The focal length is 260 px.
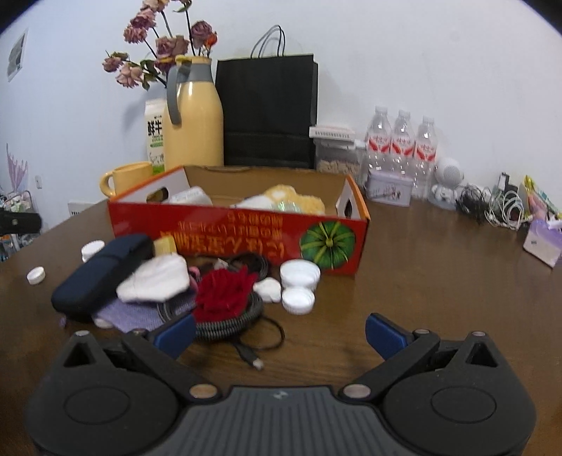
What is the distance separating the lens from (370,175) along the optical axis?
1.803ft

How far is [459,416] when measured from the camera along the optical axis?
39 mm

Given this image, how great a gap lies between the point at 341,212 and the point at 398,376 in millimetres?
376

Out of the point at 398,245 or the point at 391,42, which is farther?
the point at 391,42

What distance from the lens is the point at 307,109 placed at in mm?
516

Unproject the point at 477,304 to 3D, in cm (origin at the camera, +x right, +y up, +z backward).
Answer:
(23.8, -6.3, -24.7)

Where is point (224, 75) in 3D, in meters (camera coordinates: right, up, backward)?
(-0.141, 0.443, -0.532)

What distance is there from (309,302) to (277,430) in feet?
0.634

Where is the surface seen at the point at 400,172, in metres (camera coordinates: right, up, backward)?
(0.300, 0.205, -0.589)

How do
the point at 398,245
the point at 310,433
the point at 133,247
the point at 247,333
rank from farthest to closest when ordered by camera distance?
1. the point at 398,245
2. the point at 133,247
3. the point at 247,333
4. the point at 310,433

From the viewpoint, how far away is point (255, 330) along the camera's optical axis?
8.41 inches

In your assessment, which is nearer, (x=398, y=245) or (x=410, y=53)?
(x=398, y=245)

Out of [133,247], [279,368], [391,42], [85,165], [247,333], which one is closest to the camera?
[279,368]

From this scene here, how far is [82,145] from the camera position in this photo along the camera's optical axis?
0.839m

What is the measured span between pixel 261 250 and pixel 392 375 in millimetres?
235

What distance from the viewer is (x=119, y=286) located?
0.701 feet

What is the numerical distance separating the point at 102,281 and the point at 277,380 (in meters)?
0.174

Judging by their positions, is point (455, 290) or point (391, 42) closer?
point (455, 290)

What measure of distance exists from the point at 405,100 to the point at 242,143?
1.464 ft

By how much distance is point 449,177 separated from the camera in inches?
21.39

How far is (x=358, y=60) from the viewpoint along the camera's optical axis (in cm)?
52.2

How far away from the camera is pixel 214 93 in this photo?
1.557ft

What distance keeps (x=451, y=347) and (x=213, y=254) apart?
0.880ft
